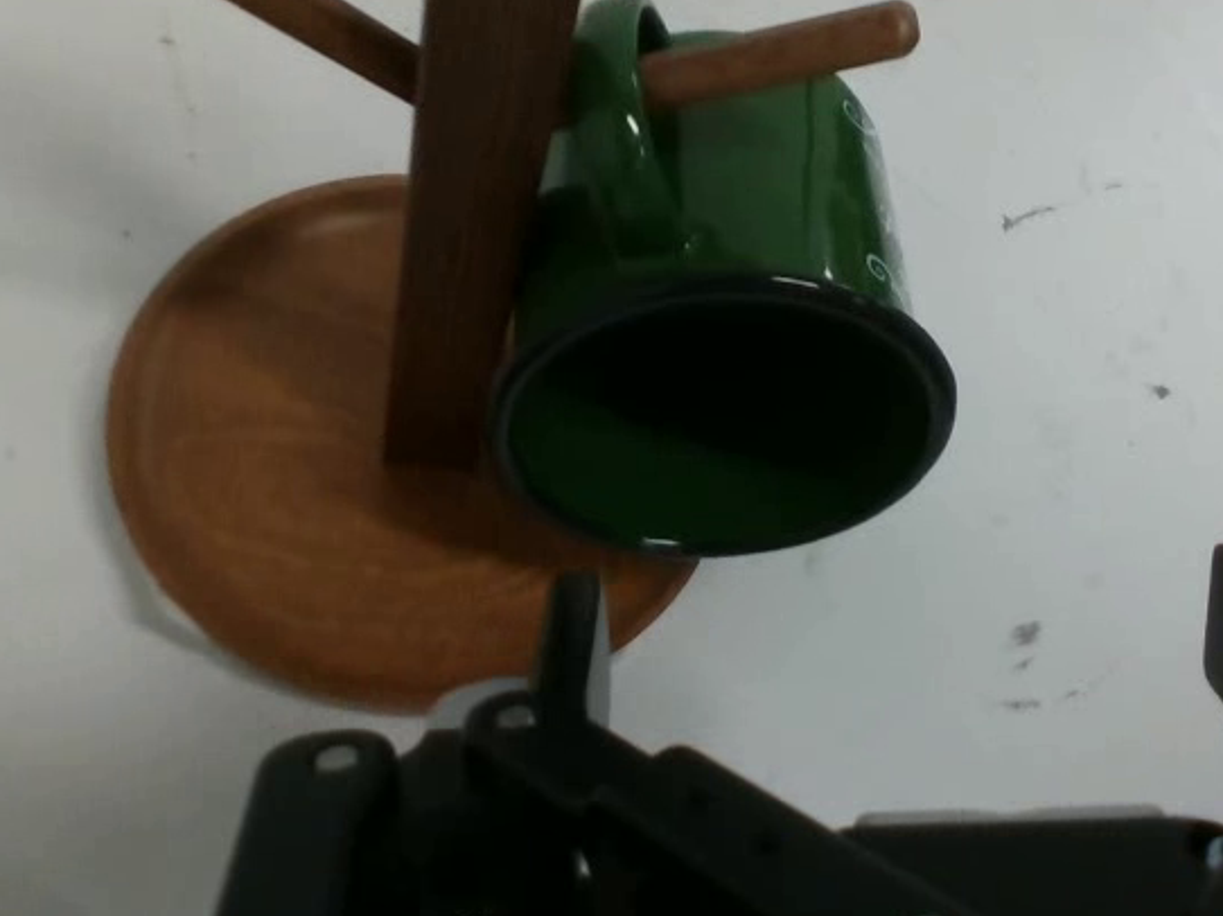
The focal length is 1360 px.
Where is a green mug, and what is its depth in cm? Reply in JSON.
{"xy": [725, 384], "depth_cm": 31.4}
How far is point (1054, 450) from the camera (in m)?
0.41
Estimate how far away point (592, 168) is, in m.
0.23
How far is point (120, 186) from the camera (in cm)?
36.8
